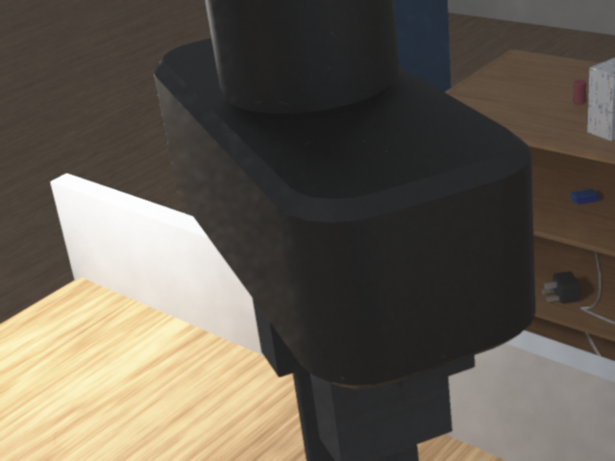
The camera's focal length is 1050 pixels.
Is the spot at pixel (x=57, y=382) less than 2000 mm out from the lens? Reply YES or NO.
YES

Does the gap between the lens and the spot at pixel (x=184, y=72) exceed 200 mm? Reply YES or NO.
YES

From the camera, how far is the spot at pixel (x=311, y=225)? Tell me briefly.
Close to 218 mm.

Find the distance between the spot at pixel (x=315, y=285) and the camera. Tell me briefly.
Estimated at 225 mm.

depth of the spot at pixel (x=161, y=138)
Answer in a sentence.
It's about 3347 mm away.

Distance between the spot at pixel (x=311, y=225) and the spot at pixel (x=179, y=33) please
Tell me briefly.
Just about 4162 mm.

